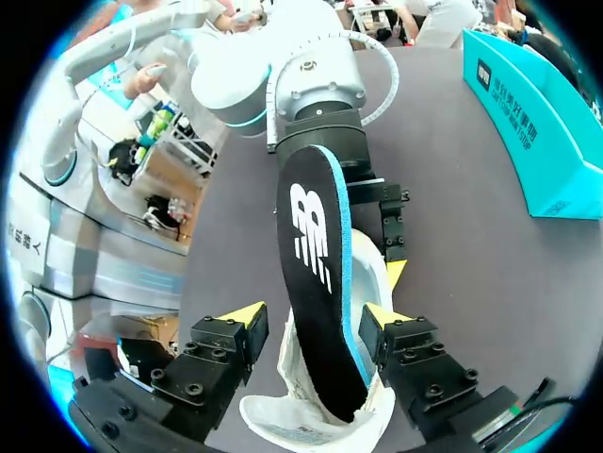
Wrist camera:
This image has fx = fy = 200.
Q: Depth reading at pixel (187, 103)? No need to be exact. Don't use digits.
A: fifty-five centimetres
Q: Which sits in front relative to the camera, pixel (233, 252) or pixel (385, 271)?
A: pixel (385, 271)
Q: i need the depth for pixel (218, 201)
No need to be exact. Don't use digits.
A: forty centimetres
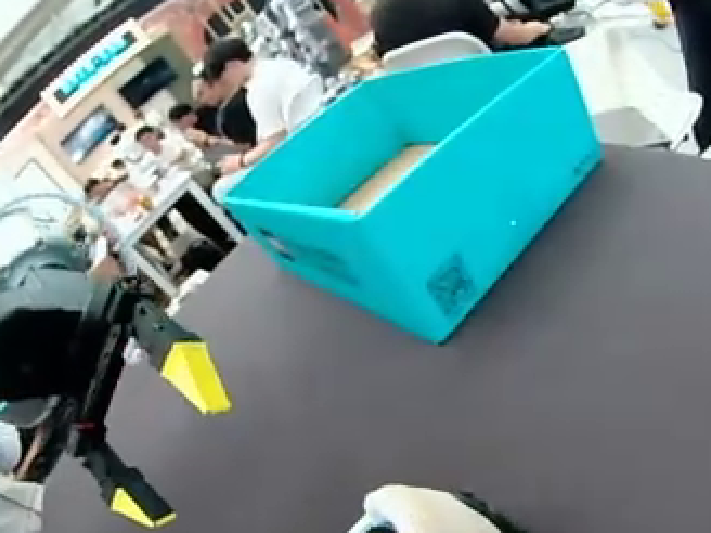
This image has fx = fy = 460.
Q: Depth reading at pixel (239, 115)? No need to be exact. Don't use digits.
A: two hundred sixty-eight centimetres
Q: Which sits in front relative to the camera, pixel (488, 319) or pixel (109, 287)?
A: pixel (109, 287)
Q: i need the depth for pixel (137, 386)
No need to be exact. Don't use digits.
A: seventy centimetres
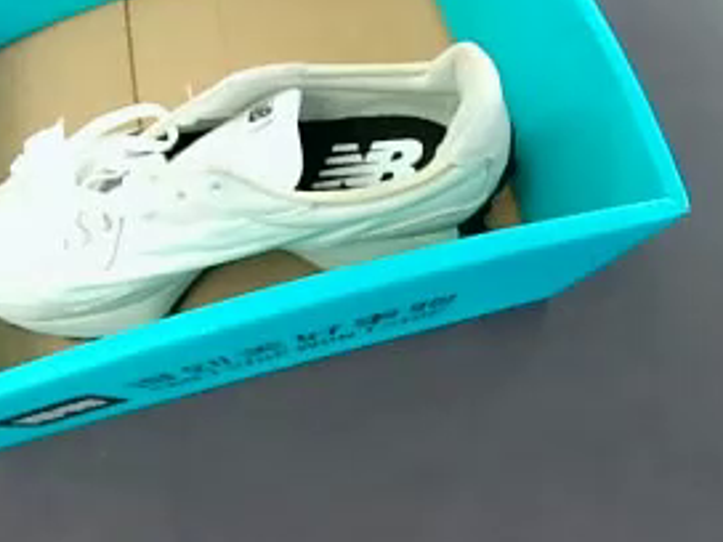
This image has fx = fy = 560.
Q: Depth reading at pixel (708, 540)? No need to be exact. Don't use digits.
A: twenty-eight centimetres
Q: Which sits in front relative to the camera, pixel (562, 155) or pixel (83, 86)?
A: pixel (562, 155)
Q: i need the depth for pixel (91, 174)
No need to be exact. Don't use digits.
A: twenty-three centimetres
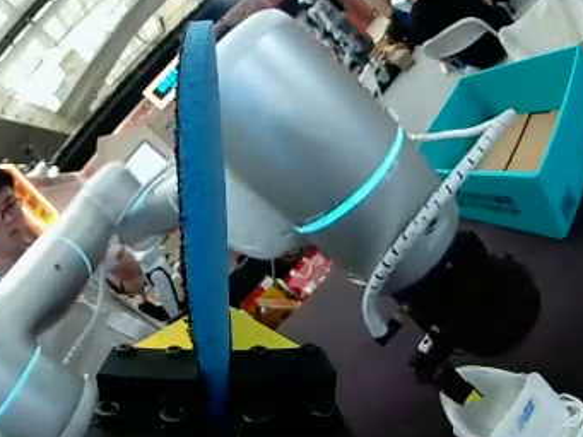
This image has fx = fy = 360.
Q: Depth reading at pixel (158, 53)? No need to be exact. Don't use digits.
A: six hundred forty-two centimetres
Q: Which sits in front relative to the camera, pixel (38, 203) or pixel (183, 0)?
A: pixel (38, 203)
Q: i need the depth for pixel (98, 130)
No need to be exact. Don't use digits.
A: six hundred fifty-four centimetres
